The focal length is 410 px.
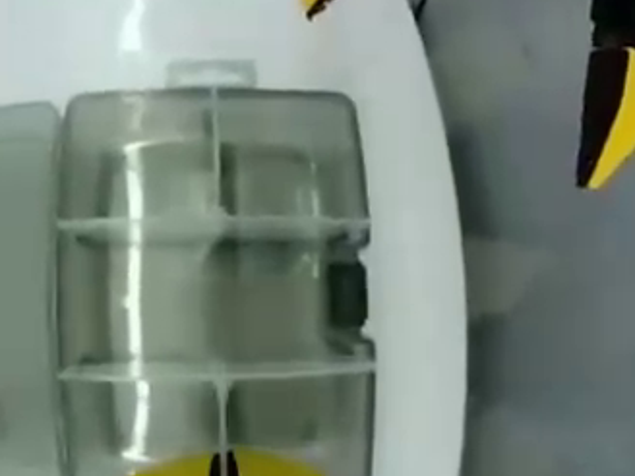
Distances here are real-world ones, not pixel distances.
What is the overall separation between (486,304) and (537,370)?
2.10 inches

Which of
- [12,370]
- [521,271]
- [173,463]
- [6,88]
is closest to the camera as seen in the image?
[173,463]

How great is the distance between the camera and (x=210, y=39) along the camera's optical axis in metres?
0.203

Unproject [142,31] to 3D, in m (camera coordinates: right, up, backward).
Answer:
(-0.089, 0.117, -0.193)

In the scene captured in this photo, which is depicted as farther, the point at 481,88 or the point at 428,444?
the point at 481,88

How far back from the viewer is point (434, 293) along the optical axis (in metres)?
0.217

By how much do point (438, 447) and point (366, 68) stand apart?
218 millimetres

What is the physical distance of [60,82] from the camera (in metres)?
0.175

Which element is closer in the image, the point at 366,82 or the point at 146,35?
the point at 146,35

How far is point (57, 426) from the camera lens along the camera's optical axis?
123 mm

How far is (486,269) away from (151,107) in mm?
210

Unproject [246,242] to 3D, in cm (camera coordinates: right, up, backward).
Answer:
(-3.3, -0.2, -18.9)

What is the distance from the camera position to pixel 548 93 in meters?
0.209

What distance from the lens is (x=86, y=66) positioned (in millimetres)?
181

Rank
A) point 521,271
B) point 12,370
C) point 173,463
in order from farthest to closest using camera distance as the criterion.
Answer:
point 521,271 → point 12,370 → point 173,463

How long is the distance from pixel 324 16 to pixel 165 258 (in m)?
0.172

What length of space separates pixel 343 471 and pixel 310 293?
84 mm

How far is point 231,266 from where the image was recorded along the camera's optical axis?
186 mm

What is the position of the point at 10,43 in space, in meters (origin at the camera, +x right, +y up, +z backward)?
(-0.166, 0.120, -0.169)

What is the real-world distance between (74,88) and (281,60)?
0.368 feet

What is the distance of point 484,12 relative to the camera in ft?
0.726

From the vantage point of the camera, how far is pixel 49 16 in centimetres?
17.9

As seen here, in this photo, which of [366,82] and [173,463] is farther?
[366,82]
